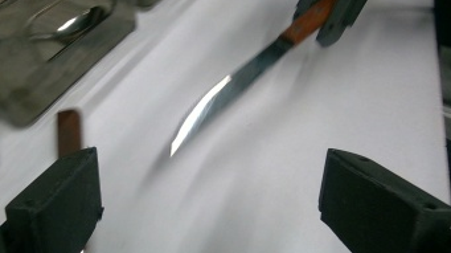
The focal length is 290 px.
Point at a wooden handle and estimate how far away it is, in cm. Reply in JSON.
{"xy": [310, 21], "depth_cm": 19.3}
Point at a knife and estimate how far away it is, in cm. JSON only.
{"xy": [222, 100], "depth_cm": 21.8}
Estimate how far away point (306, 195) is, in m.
0.174
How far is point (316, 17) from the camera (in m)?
0.194
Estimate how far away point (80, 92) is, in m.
0.219
